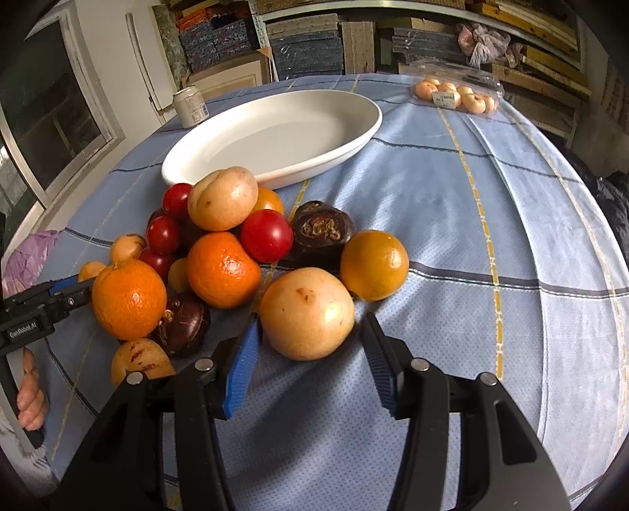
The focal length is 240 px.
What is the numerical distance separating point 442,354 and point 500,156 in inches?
9.78

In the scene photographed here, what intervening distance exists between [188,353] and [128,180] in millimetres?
379

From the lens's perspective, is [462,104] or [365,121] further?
[462,104]

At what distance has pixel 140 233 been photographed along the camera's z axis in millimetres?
219

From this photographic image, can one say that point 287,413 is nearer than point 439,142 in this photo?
Yes

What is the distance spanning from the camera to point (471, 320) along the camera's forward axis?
0.113m

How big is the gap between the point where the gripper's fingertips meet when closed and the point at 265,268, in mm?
53

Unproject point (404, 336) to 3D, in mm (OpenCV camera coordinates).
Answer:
(49, 41, 116)

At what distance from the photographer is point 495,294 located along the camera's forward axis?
0.118m

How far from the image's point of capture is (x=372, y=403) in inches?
3.89

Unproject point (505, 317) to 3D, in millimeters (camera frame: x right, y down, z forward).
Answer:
(118, 36, 108)

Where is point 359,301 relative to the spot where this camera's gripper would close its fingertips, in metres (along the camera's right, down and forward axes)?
(0.026, -0.012, 0.004)

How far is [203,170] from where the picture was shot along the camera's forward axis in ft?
0.814

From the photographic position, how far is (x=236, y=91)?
1.774 feet

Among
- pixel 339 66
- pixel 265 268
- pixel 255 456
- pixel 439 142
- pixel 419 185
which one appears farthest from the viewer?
pixel 339 66

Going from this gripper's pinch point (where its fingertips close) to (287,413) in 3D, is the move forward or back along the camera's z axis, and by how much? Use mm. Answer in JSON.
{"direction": "back", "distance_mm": 27}

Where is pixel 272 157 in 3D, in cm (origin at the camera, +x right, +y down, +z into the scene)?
(-4.1, -10.8, 24.0)

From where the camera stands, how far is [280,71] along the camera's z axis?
1.072m

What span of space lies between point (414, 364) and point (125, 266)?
0.469 feet

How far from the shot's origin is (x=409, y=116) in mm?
276

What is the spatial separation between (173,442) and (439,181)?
280 millimetres

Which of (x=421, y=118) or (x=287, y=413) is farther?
(x=421, y=118)

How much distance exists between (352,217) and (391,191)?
4.6 centimetres

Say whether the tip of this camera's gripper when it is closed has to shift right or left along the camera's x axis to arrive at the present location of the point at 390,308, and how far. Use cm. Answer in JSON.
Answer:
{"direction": "right", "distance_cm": 4.3}

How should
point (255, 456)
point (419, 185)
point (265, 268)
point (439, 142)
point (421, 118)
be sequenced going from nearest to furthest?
point (255, 456), point (265, 268), point (419, 185), point (439, 142), point (421, 118)

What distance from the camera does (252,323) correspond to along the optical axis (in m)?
0.108

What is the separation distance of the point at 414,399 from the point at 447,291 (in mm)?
85
